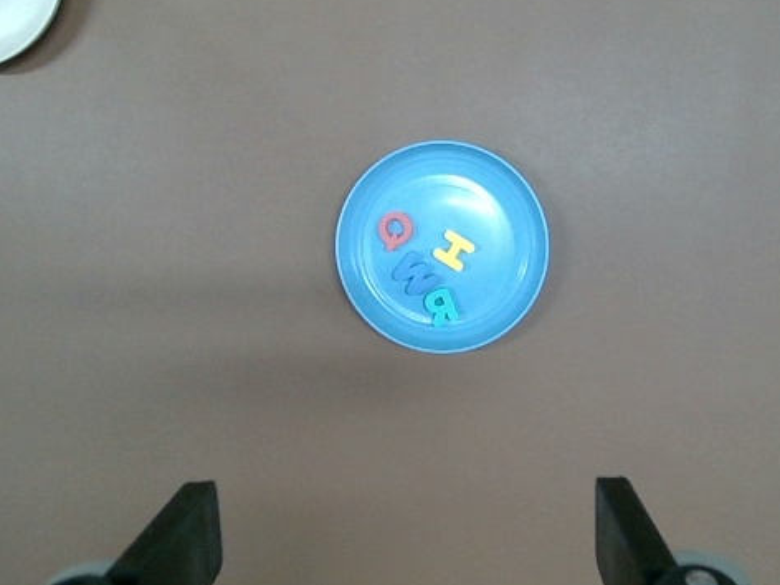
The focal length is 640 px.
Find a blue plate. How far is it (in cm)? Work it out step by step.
Position in the image: (442, 245)
Edge pixels: (336, 247), (547, 247)
Size in the image = 547 − 336 = 211 px
Real size ≈ 19.8 cm
Depth = focal length × real size / size in the image = 640 × 19.8 / 211 = 60.1 cm
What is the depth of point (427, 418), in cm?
63.5
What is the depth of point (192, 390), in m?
0.642
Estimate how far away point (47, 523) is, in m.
0.661
